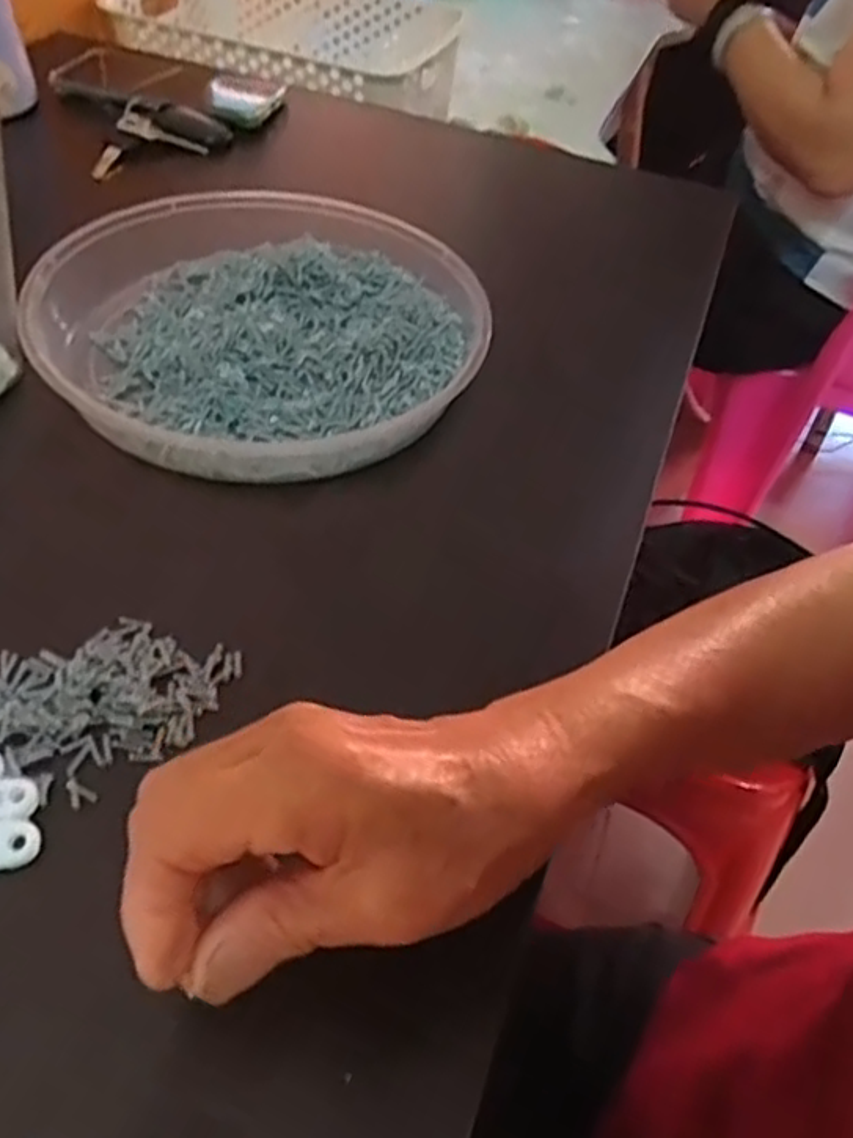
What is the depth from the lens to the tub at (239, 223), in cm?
49.2
